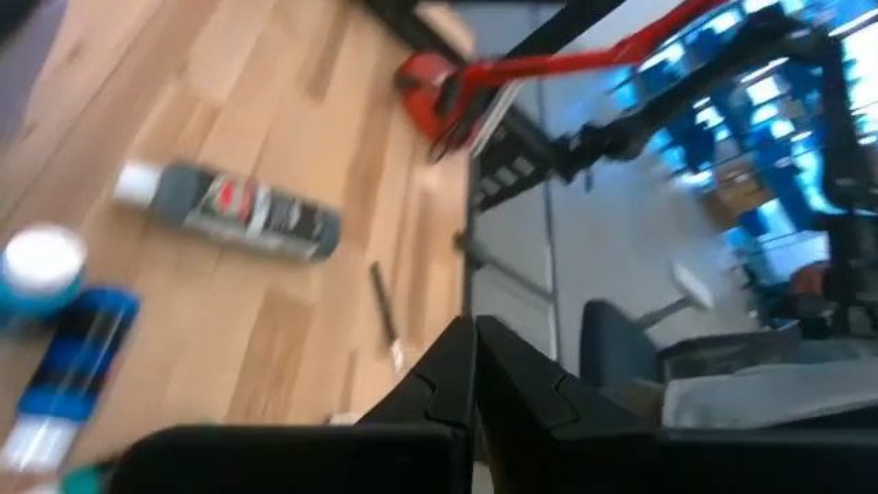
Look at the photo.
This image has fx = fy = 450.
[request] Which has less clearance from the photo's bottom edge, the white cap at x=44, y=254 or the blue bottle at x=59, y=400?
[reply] The blue bottle.
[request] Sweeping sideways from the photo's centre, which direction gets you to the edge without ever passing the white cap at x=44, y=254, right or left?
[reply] Right.
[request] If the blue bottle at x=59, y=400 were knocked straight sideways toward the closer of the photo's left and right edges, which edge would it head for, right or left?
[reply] Left.
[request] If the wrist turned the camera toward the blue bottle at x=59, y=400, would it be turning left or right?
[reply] Left.
